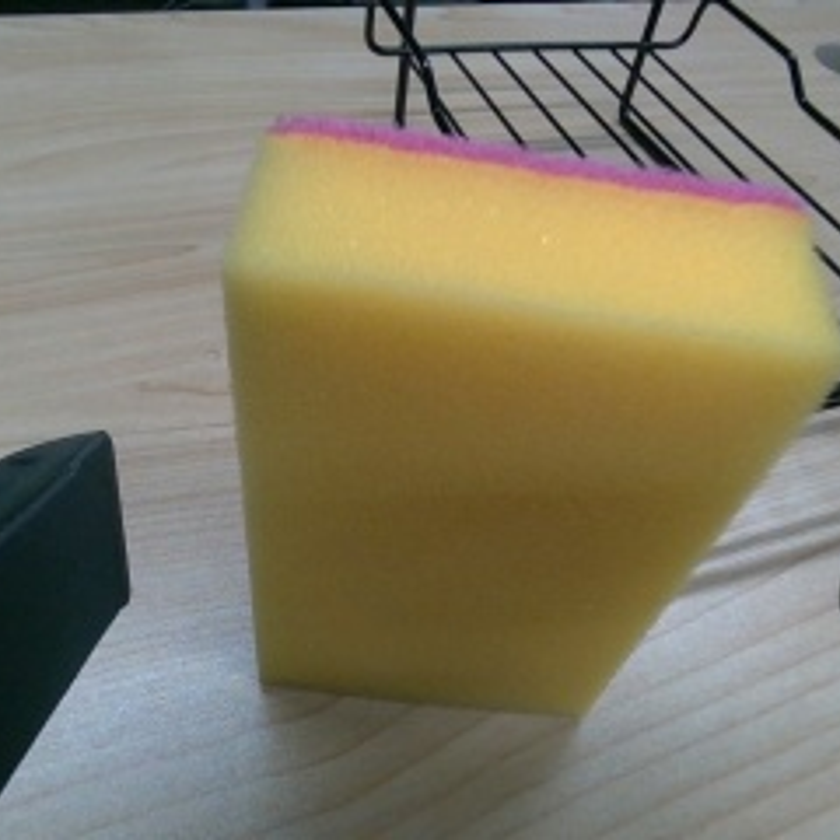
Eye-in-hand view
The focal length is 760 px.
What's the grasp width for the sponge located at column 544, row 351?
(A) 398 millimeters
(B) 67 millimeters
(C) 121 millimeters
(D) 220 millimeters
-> (B) 67 millimeters
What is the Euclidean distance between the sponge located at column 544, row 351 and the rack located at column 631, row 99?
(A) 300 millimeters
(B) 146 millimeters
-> (A) 300 millimeters
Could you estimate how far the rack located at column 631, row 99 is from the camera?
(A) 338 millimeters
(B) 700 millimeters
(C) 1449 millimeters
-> (A) 338 millimeters
